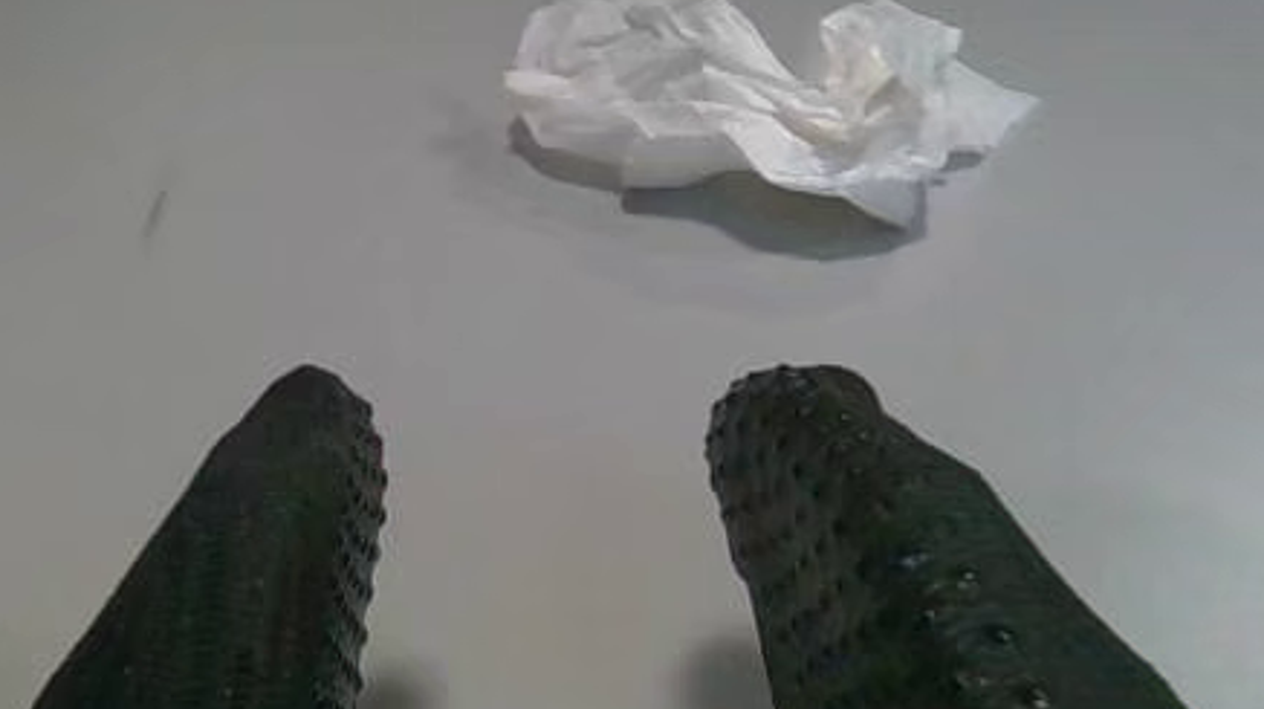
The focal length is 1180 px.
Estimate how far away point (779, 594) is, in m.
0.09
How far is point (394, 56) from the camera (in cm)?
28.1
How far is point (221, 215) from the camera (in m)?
0.23
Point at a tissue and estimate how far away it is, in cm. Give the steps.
Pixel: (750, 102)
Edge pixels: (513, 58), (1017, 128)
Span in the image = √((1017 − 513)² + (128 − 58)²) = 509 px
Real span ≈ 9.2 cm
Distance from the camera = focal length × real span / span in the image = 1180 × 9.2 / 509 = 21.3 cm
